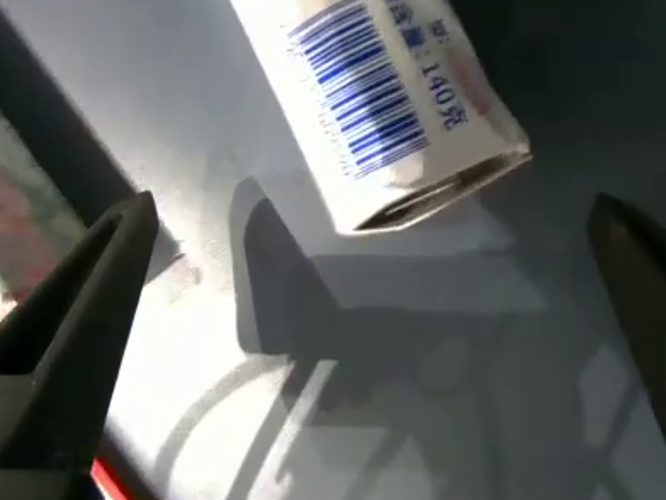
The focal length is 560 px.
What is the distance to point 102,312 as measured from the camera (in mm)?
102

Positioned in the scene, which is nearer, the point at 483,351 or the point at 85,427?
the point at 85,427

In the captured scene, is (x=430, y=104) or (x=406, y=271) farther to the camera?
(x=406, y=271)

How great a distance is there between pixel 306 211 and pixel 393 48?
0.232ft

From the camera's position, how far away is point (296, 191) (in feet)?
0.57

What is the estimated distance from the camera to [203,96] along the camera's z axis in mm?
172

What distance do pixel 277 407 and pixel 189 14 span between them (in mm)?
126

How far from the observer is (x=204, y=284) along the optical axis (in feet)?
0.57

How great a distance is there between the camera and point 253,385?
17.7cm

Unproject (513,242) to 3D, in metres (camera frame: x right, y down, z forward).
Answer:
(0.057, -0.003, 0.175)

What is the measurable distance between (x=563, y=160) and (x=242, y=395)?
0.409ft

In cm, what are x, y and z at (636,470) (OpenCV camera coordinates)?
(9.6, 7.0, 17.9)

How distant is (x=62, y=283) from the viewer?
3.80 inches

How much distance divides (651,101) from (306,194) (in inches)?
4.37

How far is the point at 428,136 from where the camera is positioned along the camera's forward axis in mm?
113

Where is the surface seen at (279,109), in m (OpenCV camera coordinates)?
(-0.016, -0.044, 0.171)

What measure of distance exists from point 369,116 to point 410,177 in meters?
0.01

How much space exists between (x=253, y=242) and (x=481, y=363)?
0.266ft

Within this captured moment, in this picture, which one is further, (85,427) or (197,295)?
(197,295)

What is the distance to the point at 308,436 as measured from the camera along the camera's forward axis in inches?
7.02

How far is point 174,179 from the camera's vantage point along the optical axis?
0.17 meters
